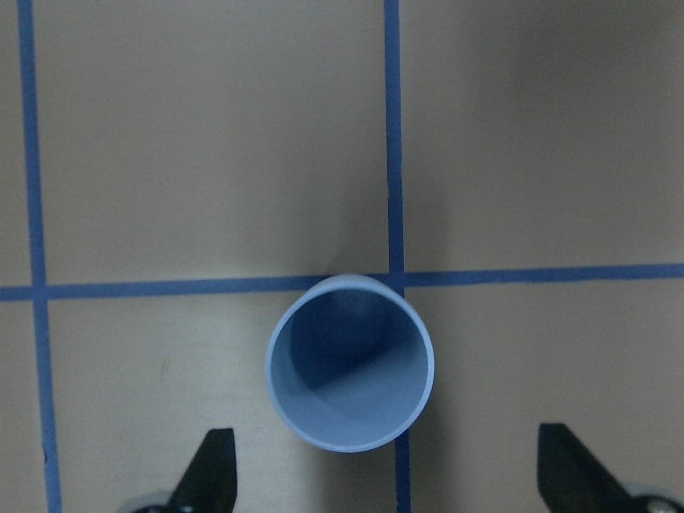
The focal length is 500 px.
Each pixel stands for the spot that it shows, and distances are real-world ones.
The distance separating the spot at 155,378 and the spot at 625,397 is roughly 34 centimetres.
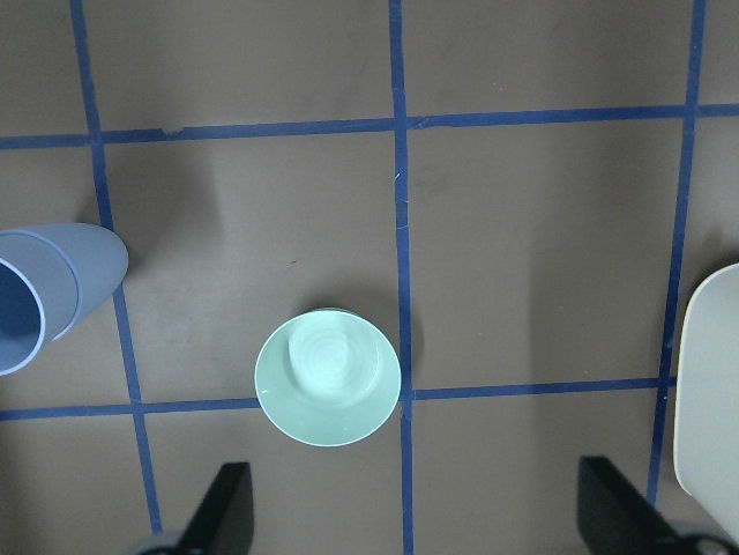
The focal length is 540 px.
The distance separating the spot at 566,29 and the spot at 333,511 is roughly 47 centimetres.
